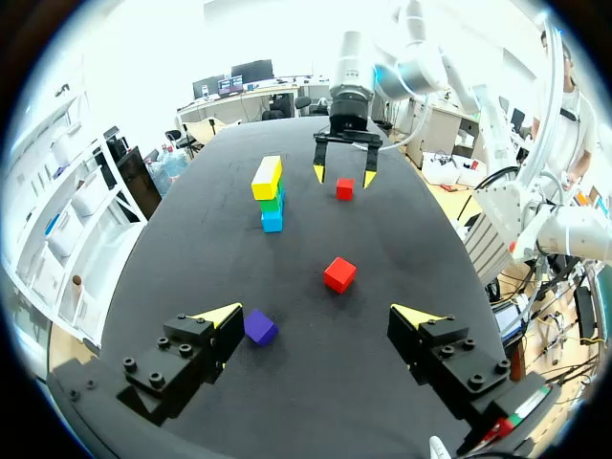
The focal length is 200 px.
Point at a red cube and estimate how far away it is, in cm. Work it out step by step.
Pixel: (340, 273)
Edge pixels: (331, 287), (347, 262)
Size in the image = √((347 − 331)² + (287 − 262)²) = 30 px
Actual size ≈ 3.9 cm
Depth = focal length × actual size ÷ size in the image = 200 × 3.9 ÷ 30 = 26.0 cm
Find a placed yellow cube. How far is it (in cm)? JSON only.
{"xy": [264, 184], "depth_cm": 28.3}
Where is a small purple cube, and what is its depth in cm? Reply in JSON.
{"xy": [260, 329], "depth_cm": 20.2}
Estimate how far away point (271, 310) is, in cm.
24.6
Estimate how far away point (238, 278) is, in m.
0.277
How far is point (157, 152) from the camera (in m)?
1.725
